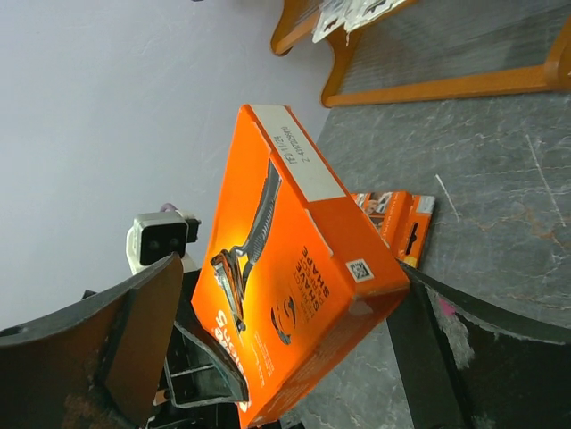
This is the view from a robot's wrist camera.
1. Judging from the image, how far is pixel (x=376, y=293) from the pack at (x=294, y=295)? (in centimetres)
4.0 cm
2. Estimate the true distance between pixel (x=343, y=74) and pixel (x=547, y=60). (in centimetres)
46.4 cm
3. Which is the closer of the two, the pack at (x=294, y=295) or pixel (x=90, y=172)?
The pack at (x=294, y=295)
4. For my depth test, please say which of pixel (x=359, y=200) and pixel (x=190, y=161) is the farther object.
Pixel (x=190, y=161)
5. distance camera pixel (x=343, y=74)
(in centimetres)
69.1 cm
